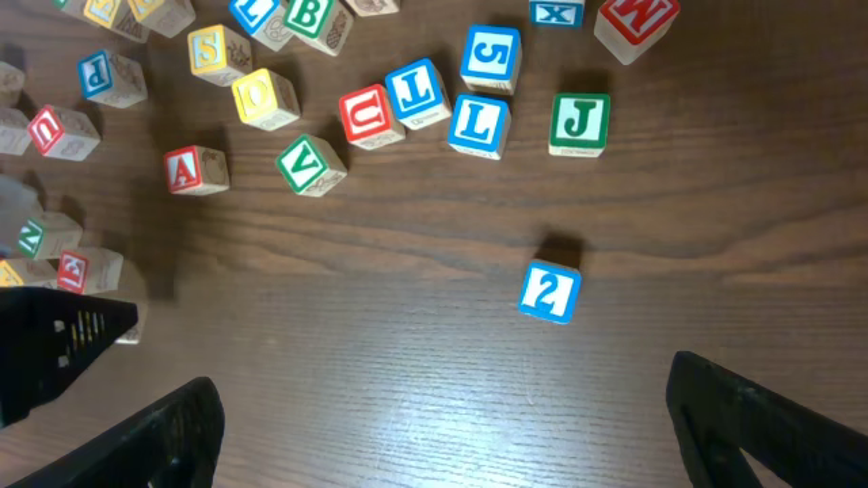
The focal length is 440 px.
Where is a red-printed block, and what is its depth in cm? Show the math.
Position in the image: (372, 126)
Endpoints: (361, 89), (380, 147)
Span in the image = √((380 - 361)² + (147 - 89)²) = 61 px
Real span ≈ 3.8 cm
Distance = focal length × real span / span in the image = 440 × 3.8 / 61 = 27.4 cm
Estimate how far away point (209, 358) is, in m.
0.35
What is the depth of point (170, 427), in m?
0.08
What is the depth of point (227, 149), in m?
0.34
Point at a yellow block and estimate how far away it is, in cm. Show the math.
Position in the image: (254, 92)
Endpoints: (248, 74), (262, 116)
Span in the image = √((262 - 248)² + (116 - 74)²) = 44 px
Real span ≈ 3.0 cm
Distance = focal length × real span / span in the image = 440 × 3.0 / 44 = 30.0 cm
